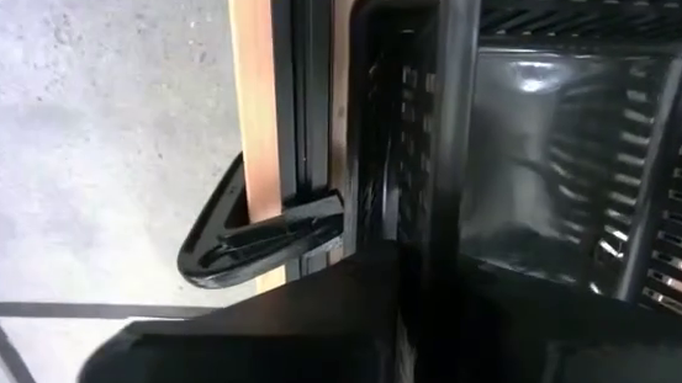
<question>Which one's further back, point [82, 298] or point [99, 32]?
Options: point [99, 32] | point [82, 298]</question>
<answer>point [82, 298]</answer>
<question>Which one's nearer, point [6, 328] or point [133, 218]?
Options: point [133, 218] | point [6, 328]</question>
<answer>point [133, 218]</answer>
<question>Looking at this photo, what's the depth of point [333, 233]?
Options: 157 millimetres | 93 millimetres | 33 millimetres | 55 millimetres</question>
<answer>157 millimetres</answer>
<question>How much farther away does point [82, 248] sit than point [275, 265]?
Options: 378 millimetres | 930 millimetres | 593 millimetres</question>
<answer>930 millimetres</answer>
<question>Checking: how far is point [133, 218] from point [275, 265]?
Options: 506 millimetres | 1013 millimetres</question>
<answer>1013 millimetres</answer>
